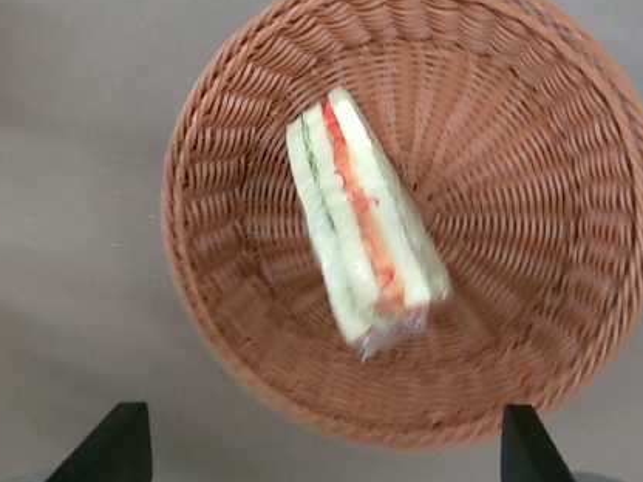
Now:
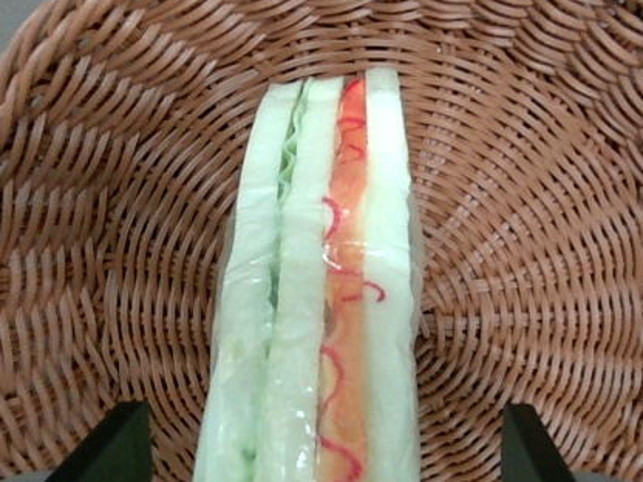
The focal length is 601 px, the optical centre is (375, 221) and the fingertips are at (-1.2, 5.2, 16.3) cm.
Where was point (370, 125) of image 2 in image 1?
[340, 122]
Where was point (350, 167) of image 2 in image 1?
[339, 150]
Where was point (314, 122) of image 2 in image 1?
[315, 135]
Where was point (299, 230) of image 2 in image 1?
[330, 192]
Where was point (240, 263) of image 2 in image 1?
[312, 219]
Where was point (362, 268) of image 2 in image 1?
[364, 194]
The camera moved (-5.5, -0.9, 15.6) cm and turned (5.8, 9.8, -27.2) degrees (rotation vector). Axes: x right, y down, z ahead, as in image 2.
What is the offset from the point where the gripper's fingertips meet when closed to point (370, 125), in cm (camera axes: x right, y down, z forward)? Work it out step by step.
Same point in image 1: (340, 122)
Lens distortion: small
Without the rotation = (340, 122) rotated by (-5.8, -9.8, 27.2) degrees = (276, 151)
Parallax in x = 276 - 370 = -94 px
Pixels from centre = 276 - 375 = -99 px
Depth = (focal length * move right - pixels from centre * move ahead) / parallax = (601 * (-5.5) - (-99) * 15.6) / (-94) = (-3305.5 - (-1544.4)) / (-94) = -1761.1 / (-94) = 18.7 cm
Right of the camera = (x - centre x) * depth / focal length = (370 - 375) * 18.7 / 601 = -0.2 cm
Down from the camera = (y - centre y) * depth / focal length = (125 - 221) * 18.7 / 601 = -3.0 cm
Offset = (right, down, depth) - fingertips = (-0.2, -3.0, 18.7) - (-1.2, 5.2, 16.3) = (1.0, -8.2, 2.4) cm
Is that point where the fingertips would close? no
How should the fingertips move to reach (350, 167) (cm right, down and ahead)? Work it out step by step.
Same point in image 1: (339, 150)
Lens distortion: small
Without the rotation = (339, 150) rotated by (-5.8, -9.8, 27.2) degrees = (261, 175)
Parallax in x = 261 - 350 = -89 px
Pixels from centre = 261 - 375 = -114 px
Depth = (focal length * move right - pixels from centre * move ahead) / parallax = (601 * (-5.5) - (-114) * 15.6) / (-89) = (-3305.5 - (-1778.4)) / (-89) = -1527.1 / (-89) = 17.2 cm
Right of the camera = (x - centre x) * depth / focal length = (350 - 375) * 17.2 / 601 = -0.7 cm
Down from the camera = (y - centre y) * depth / focal length = (167 - 221) * 17.2 / 601 = -1.5 cm
Offset = (right, down, depth) - fingertips = (-0.7, -1.5, 17.2) - (-1.2, 5.2, 16.3) = (0.5, -6.7, 0.9) cm
Is that point where the fingertips would close? no
